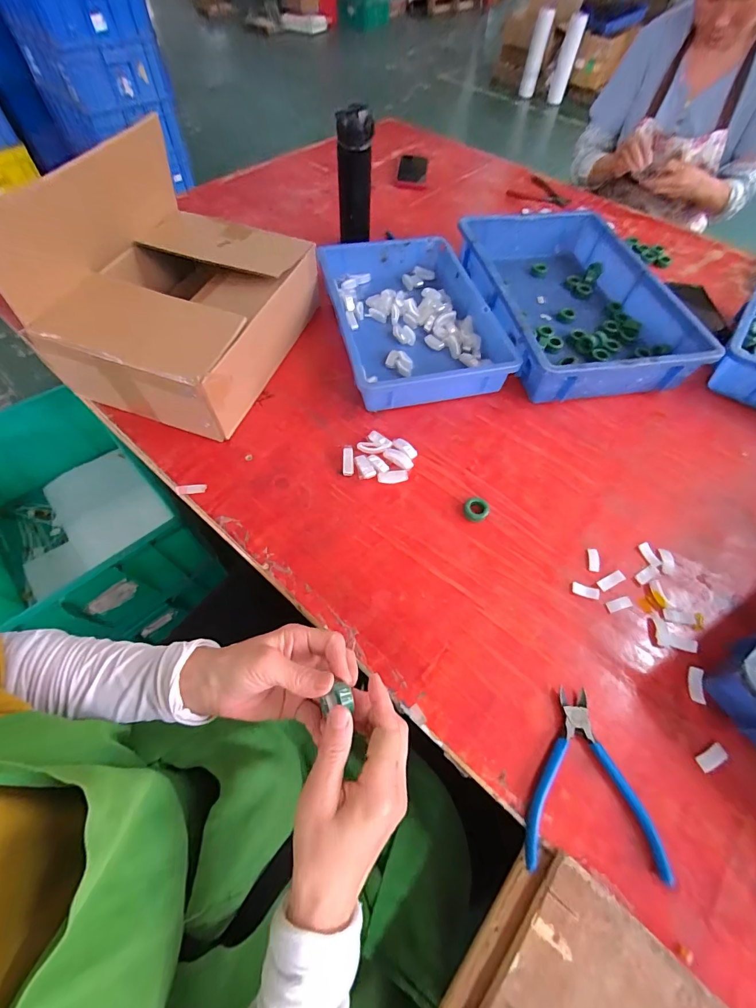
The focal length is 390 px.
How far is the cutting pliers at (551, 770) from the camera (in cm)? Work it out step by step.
Edges: (559, 691), (672, 887)
Actual size parallel to the image plane: about 20.9 cm
Size in pixels = sqrt((672 - 559)^2 + (887 - 691)^2) = 226 px
Distance from the camera = focal length * actual size / size in pixels = 390 * 20.9 / 226 = 36.1 cm
